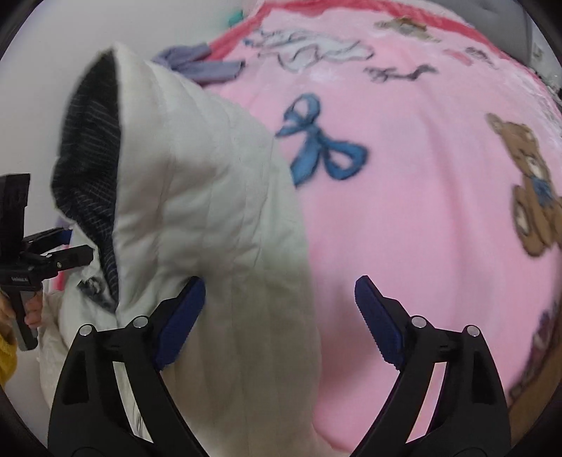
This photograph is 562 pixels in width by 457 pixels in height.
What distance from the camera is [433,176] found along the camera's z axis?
168mm

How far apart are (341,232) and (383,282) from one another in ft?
0.18

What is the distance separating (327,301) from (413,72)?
1.210ft

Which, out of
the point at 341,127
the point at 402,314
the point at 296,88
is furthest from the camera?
the point at 296,88

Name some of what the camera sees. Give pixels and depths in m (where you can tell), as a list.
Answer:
- blue bow (316, 144): 0.213 m
- bear (530, 186)
- pink blanket (403, 196): 0.169 m

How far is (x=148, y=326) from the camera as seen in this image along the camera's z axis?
63mm

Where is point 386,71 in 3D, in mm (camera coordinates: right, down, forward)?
(169, -239, 246)

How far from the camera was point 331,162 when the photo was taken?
200 mm

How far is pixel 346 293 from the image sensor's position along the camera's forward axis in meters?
0.15

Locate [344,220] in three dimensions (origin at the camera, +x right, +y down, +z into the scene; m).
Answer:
(0.054, -0.002, 0.175)

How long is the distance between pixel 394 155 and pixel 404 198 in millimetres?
49

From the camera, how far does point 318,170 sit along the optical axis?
199mm

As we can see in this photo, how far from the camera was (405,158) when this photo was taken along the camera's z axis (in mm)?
183

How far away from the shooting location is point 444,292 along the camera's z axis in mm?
129

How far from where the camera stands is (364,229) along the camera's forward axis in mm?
168

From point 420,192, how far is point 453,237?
0.171ft

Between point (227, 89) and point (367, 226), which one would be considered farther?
point (227, 89)

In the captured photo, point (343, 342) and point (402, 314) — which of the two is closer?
point (402, 314)
